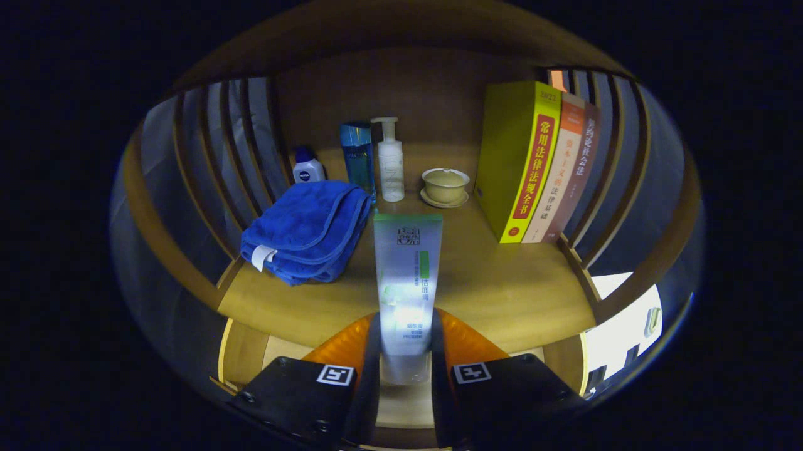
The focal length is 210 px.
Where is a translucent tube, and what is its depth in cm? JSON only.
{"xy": [406, 282], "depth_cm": 11.3}
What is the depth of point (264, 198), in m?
0.319
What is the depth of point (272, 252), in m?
0.227
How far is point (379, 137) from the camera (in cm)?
34.4
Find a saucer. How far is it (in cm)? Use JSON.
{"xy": [440, 205], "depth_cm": 36.6}
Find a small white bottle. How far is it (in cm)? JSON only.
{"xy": [307, 168], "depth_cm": 36.2}
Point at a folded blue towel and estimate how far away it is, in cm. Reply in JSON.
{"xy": [307, 228], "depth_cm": 23.8}
